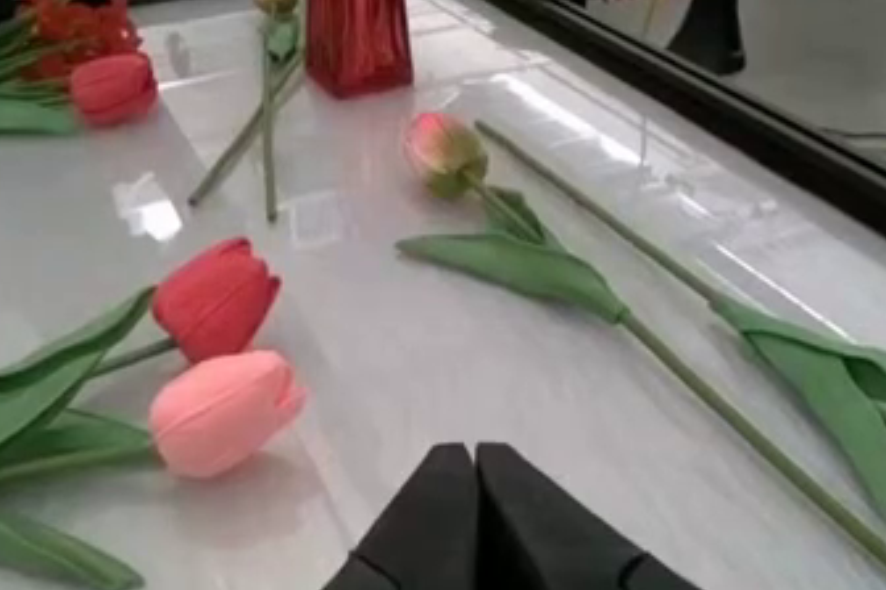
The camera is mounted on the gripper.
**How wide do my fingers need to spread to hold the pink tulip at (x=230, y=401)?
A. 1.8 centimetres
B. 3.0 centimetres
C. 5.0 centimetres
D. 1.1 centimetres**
B

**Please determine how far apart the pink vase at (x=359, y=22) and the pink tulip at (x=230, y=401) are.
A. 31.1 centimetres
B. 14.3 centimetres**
A

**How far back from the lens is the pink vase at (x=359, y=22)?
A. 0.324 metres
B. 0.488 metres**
B

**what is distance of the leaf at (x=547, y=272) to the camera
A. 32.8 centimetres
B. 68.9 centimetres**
A

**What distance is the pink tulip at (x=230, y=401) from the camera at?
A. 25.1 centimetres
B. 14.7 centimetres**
A

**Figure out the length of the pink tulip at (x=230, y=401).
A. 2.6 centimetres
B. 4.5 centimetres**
B

